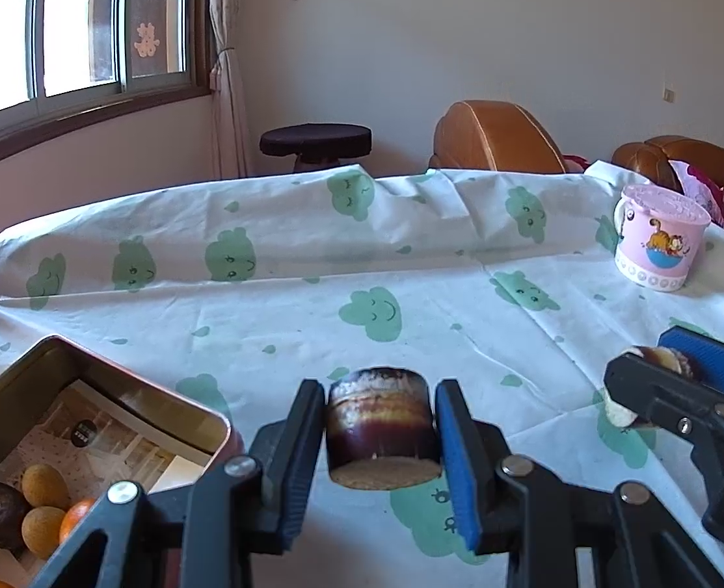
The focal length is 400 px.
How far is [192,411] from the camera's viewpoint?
15.3 cm

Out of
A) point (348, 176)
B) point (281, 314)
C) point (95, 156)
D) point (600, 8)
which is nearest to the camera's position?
point (281, 314)

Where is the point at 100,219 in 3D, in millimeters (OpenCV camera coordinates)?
(-249, -69, 314)

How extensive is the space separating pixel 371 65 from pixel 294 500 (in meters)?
2.472

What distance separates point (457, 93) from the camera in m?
2.135

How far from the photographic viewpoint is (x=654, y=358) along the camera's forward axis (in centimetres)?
11.3

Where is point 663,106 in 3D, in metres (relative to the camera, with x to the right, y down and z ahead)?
(2.038, -1.280, 1.899)

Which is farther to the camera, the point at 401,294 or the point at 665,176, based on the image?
the point at 665,176

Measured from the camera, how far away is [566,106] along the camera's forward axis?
205.8cm

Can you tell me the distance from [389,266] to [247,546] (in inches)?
11.37

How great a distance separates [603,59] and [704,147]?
0.910 m

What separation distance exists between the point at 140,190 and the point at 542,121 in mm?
2284

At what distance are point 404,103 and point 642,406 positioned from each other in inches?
95.49

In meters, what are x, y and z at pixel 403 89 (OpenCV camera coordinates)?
(0.241, -1.234, 2.164)

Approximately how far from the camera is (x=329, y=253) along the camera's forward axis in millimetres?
335

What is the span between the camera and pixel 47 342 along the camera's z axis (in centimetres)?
17.8

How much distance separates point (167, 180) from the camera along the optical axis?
1722 millimetres

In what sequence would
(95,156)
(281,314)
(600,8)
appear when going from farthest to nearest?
(600,8), (95,156), (281,314)

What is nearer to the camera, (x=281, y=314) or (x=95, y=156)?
(x=281, y=314)

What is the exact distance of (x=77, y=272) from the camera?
11.74 inches

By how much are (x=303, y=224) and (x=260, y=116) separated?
2318 millimetres

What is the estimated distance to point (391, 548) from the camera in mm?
140

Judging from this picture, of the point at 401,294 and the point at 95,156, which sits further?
the point at 95,156
